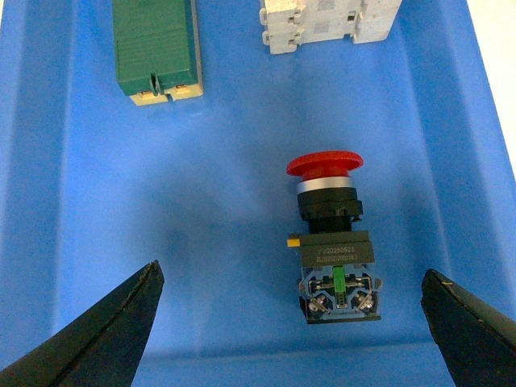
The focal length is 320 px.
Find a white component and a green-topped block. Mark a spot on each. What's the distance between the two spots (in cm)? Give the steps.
White component: at (329, 22), depth ≈ 18.5 cm
Green-topped block: at (156, 48), depth ≈ 17.8 cm
Offset across the image ≈ 10.0 cm
Depth offset = 18.5 − 17.8 = 0.7 cm
Straight-line distance = √(offset across the image² + depth offset²) = √(10.0² + 0.7²) = 10.0 cm
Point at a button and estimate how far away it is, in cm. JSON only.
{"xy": [334, 250], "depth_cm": 14.4}
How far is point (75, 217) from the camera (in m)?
0.193
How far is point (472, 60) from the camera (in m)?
0.163
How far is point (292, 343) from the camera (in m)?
0.165
